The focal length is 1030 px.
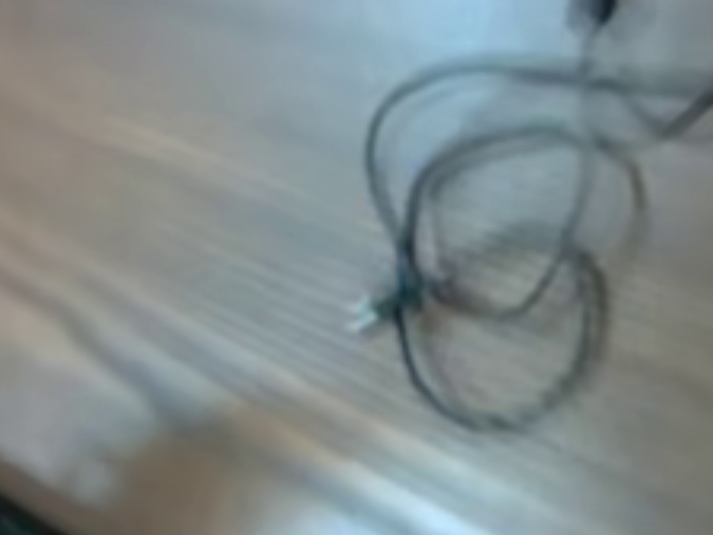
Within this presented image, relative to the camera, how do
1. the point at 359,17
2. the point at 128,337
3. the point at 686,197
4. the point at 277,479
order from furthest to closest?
the point at 128,337, the point at 277,479, the point at 359,17, the point at 686,197

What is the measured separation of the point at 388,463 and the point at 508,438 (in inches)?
2.30

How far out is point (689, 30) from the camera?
35.2 cm

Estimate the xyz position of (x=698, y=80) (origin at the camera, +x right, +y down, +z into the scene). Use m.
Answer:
(0.119, -0.065, 0.351)

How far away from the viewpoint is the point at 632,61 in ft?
1.196

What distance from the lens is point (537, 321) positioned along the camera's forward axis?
38.8cm

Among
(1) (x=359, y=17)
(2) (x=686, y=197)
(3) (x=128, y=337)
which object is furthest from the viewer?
(3) (x=128, y=337)

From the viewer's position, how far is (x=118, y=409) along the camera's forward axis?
517mm

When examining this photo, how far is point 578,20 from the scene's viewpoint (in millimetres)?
375

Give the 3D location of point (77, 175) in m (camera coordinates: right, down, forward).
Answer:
(-0.137, -0.045, 0.528)

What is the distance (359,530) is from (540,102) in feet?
0.638

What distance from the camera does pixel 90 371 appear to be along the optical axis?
0.528 meters

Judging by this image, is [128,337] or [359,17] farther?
[128,337]

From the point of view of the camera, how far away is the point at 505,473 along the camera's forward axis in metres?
0.396

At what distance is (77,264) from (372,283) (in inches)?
6.99

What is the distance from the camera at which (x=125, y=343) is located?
1.685 feet

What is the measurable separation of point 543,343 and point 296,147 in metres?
0.141

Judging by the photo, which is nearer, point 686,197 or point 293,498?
point 686,197

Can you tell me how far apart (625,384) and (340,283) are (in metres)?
0.131

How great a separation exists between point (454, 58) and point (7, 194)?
0.272 meters

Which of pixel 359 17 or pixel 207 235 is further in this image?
pixel 207 235

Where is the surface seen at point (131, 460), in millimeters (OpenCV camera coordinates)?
(-109, 96, 514)

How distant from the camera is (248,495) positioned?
47.2 cm
